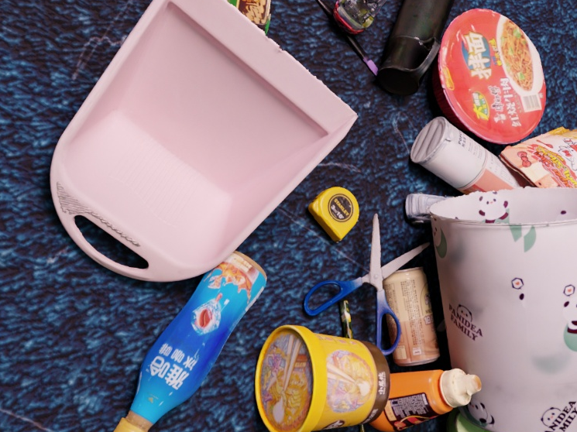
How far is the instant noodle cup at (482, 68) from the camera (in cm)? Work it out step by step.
Edge pixels: (489, 10), (490, 142)
Real size ~ 18.9 cm
Size in pixels = sqrt((490 - 489)**2 + (142 - 10)**2) = 132 px
Focal length ~ 710 px
Depth = focal length * real size / size in pixels = 710 * 18.9 / 132 = 101.7 cm
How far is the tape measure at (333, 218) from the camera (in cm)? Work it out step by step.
Edge pixels: (321, 192), (351, 229)
Real size ~ 5.9 cm
Size in pixels = sqrt((351 - 321)**2 + (229 - 192)**2) = 48 px
Depth = focal length * real size / size in pixels = 710 * 5.9 / 48 = 87.3 cm
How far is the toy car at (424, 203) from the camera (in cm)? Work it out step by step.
Edge pixels: (406, 197), (449, 197)
Real size ~ 5.8 cm
Size in pixels = 449 - 406 = 43 px
Depth = focal length * real size / size in pixels = 710 * 5.8 / 43 = 95.8 cm
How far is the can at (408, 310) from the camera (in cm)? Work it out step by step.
Edge pixels: (400, 269), (417, 365)
Real size ~ 12.1 cm
Size in pixels = sqrt((417 - 400)**2 + (365 - 269)**2) = 97 px
Depth = focal length * real size / size in pixels = 710 * 12.1 / 97 = 88.6 cm
